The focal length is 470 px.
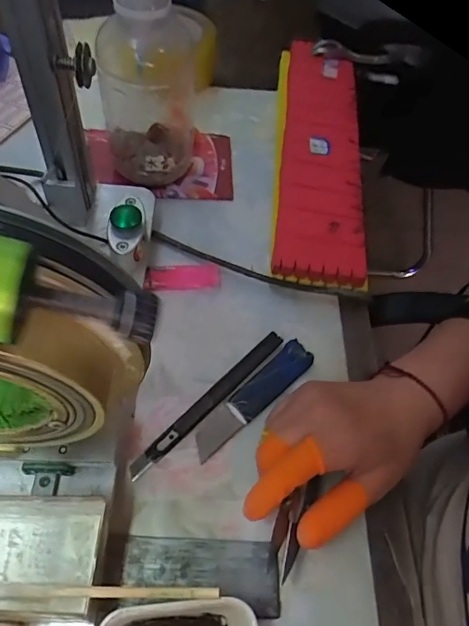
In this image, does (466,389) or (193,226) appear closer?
(466,389)

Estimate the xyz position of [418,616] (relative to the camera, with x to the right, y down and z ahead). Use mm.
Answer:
(106, 175, 271)

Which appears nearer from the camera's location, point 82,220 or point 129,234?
point 129,234

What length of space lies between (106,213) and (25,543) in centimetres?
24.5

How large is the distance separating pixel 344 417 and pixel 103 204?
257 millimetres

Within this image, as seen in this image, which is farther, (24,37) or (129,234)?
(129,234)

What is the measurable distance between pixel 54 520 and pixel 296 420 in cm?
14.6

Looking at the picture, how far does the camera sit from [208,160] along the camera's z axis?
459mm

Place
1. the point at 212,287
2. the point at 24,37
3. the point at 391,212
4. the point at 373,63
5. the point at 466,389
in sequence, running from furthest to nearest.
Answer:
the point at 391,212, the point at 373,63, the point at 212,287, the point at 466,389, the point at 24,37

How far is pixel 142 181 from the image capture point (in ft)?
1.386

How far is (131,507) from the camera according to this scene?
0.938 ft

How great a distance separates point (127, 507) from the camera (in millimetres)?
285

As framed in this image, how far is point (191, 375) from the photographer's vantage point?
1.109ft

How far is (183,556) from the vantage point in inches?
10.69

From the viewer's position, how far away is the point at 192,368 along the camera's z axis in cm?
34.1

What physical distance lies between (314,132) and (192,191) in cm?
13.9

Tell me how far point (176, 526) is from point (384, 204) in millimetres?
1066

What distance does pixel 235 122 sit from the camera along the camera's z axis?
1.606ft

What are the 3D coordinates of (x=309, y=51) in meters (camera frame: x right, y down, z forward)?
(0.083, -0.289, 0.521)

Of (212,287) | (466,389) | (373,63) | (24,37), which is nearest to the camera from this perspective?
(24,37)

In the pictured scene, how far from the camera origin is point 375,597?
0.887 ft

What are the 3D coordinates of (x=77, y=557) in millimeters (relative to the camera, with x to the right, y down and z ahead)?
(-83, 129, 248)

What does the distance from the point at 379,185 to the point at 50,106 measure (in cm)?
94.4
